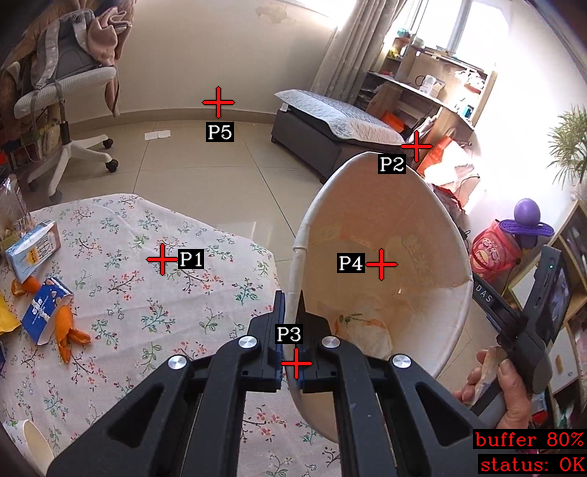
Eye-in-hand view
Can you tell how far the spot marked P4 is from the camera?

18.4 cm

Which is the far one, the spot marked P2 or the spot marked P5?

The spot marked P5

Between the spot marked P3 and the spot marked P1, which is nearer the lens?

The spot marked P3

